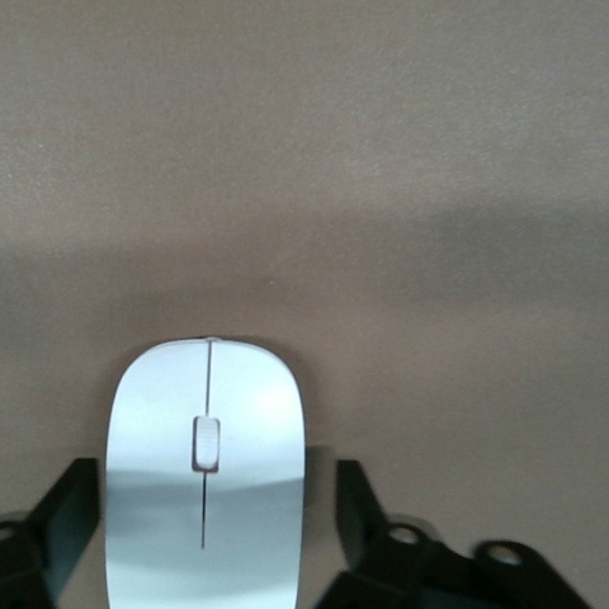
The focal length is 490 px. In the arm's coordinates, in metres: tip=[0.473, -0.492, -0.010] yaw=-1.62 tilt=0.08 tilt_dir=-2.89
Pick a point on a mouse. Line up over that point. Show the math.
Mouse: pixel (206, 477)
Going straight down, the gripper lands at: (216, 495)
Error right in the picture ≈ -0.001 m
Error up in the picture ≈ 0.022 m
Picture right, in the arm's axes = (cos(yaw), sin(yaw)) = (cos(-1.62), sin(-1.62)) = (-0.049, -0.999)
Picture up, in the arm's axes = (-sin(yaw), cos(yaw)) = (0.999, -0.049)
Move = error right × picture right + error up × picture up = -0.001 × (-0.049, -0.999) + 0.022 × (0.999, -0.049) = (0.022, 0.000) m
Goal = tip + move = (0.473, -0.492) + (0.022, 0.000) = (0.495, -0.492) m
Length of the move = √(0.022² + 0.000²) = 0.022 m
Already lined up (within 0.02 m)? 0.022 ≥ 0.02, so no
